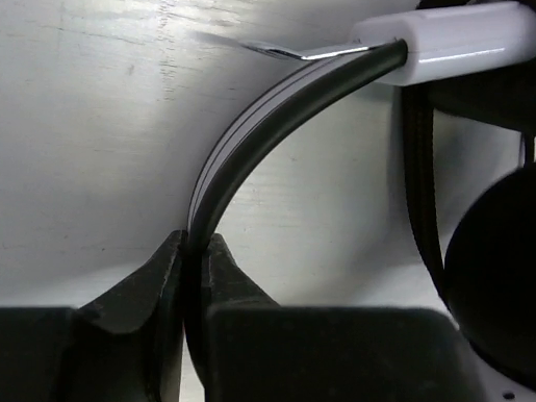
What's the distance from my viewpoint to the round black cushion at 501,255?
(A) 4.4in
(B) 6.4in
B
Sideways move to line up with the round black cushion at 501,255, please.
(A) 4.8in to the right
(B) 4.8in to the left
A
